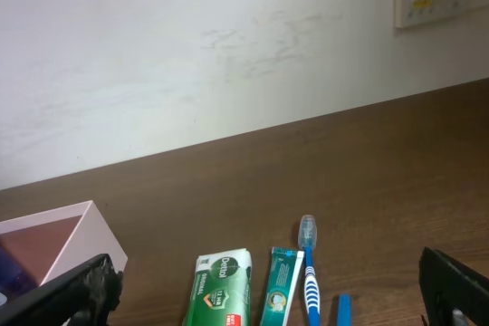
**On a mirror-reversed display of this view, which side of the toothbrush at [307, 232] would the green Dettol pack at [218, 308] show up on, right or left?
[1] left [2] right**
2

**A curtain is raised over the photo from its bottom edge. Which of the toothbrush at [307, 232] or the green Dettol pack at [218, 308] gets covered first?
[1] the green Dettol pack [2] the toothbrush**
1

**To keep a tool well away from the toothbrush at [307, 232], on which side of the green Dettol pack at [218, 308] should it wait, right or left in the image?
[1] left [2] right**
1

